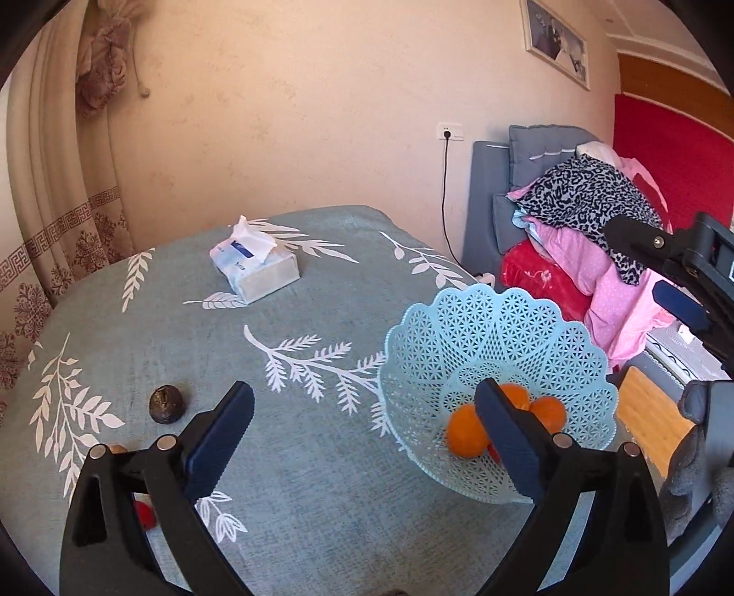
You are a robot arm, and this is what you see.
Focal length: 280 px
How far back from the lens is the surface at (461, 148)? Roughly 128.8 cm.
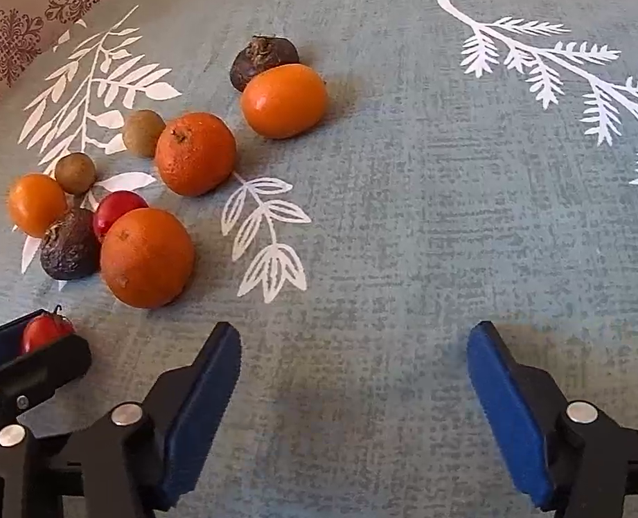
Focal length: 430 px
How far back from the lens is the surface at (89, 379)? Roughly 15.3 cm.
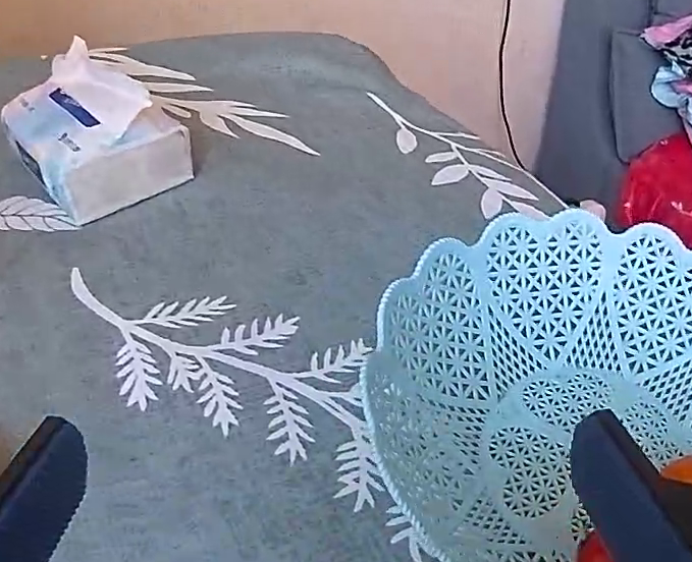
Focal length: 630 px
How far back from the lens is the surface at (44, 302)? Roughly 31.1 cm.
